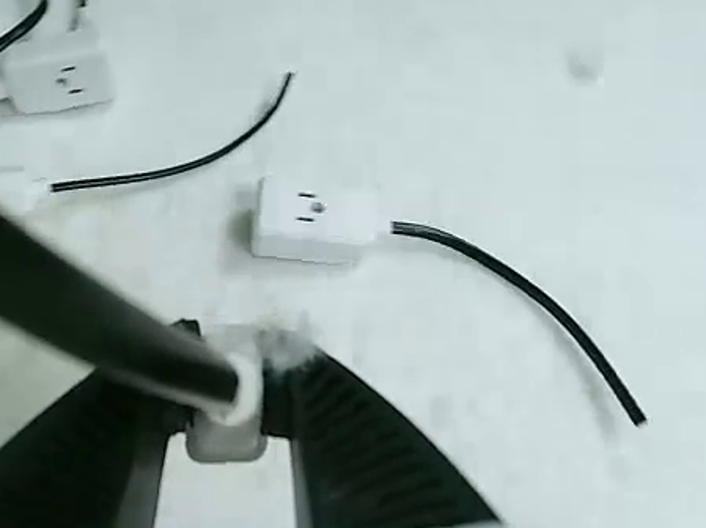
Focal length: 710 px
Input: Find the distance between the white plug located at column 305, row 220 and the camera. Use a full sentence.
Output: Measured from the camera, the white plug located at column 305, row 220 is 28 cm away.
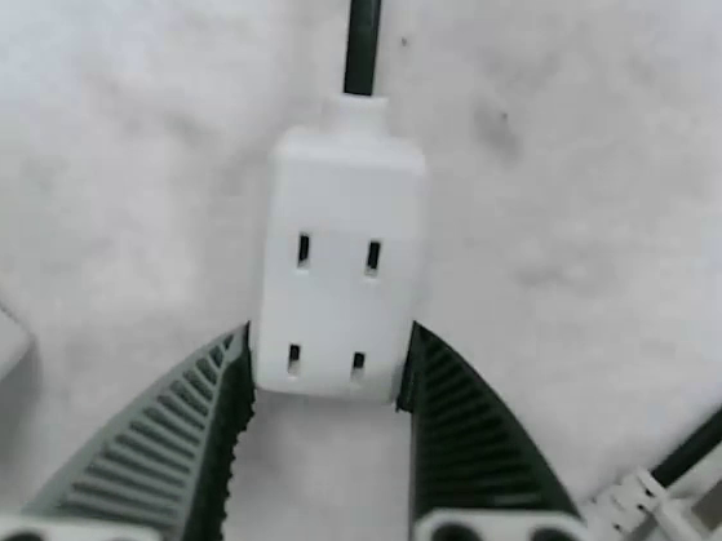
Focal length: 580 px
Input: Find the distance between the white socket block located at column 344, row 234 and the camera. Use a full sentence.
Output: Measured from the camera, the white socket block located at column 344, row 234 is 10 cm away.
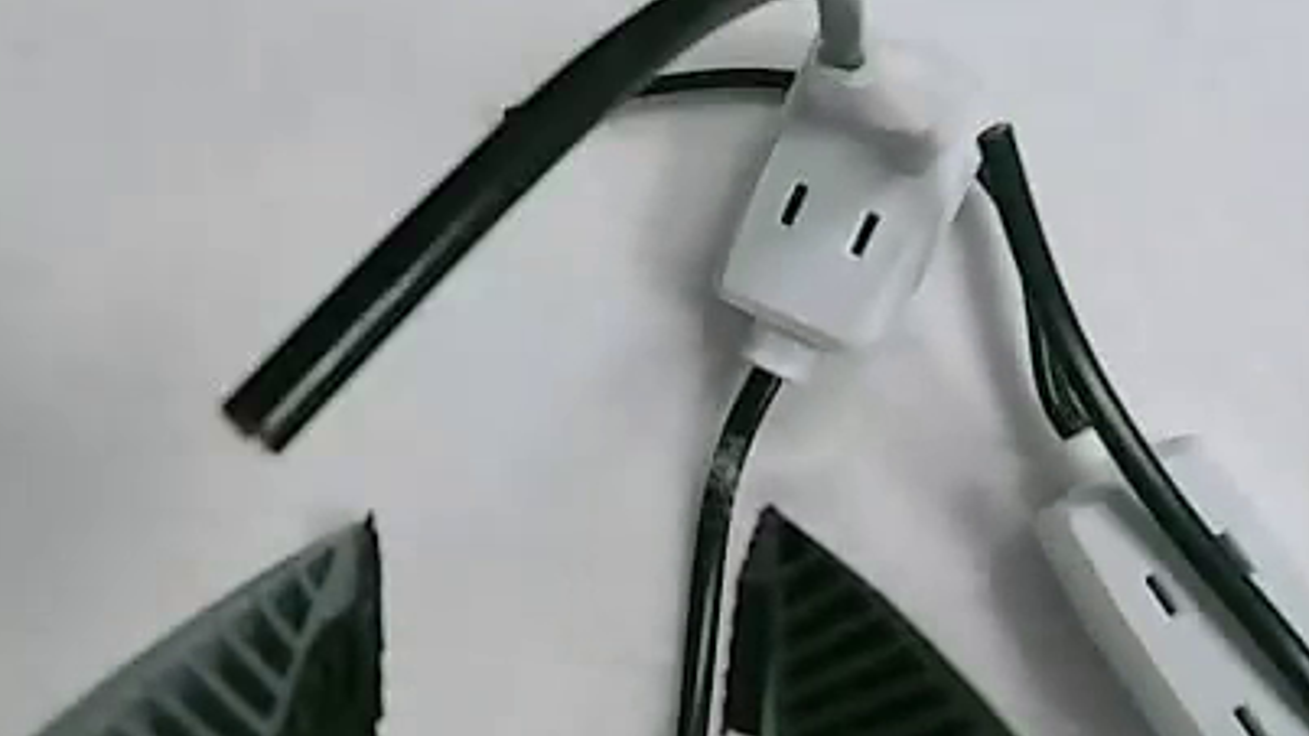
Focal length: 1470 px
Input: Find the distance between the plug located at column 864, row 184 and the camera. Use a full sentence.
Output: Measured from the camera, the plug located at column 864, row 184 is 23 cm away.
